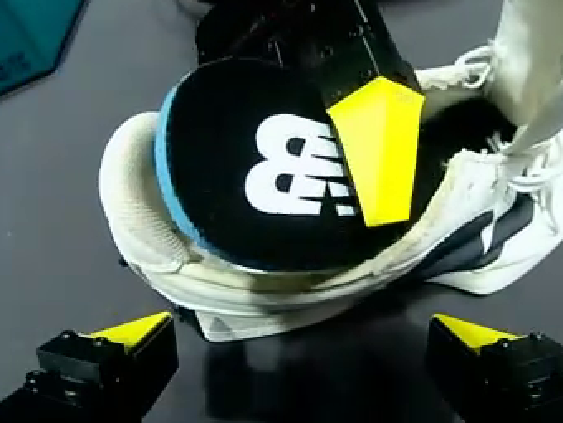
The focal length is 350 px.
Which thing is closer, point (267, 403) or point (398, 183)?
point (398, 183)

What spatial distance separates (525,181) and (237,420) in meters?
0.182

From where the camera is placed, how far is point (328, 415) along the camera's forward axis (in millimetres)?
163

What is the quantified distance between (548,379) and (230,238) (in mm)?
82

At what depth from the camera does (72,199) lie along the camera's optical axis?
22.0 cm

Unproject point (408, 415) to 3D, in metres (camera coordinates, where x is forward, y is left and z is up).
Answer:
(0.158, -0.065, -0.112)

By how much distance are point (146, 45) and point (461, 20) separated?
0.290 meters

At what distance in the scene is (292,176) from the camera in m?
0.089

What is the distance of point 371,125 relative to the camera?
8.9 cm

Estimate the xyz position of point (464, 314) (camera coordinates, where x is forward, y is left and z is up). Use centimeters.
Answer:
(17.5, -10.3, -6.0)

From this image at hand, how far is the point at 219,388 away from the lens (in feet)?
0.565

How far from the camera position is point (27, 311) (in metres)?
0.193

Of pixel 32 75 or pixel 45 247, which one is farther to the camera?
pixel 32 75

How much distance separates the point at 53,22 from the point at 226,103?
327 millimetres

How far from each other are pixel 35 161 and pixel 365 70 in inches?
10.70

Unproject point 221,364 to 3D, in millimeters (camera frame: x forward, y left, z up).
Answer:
(177, 34, -83)

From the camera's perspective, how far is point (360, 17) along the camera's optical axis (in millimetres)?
92

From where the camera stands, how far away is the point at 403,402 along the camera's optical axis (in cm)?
16.1

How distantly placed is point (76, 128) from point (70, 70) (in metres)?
0.081

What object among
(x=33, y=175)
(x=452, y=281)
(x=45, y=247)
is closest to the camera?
(x=452, y=281)

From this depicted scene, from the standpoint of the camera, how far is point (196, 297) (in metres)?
0.114

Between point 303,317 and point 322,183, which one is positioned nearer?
point 322,183

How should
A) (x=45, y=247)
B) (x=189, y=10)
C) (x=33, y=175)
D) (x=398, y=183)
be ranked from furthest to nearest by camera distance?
(x=189, y=10)
(x=33, y=175)
(x=45, y=247)
(x=398, y=183)
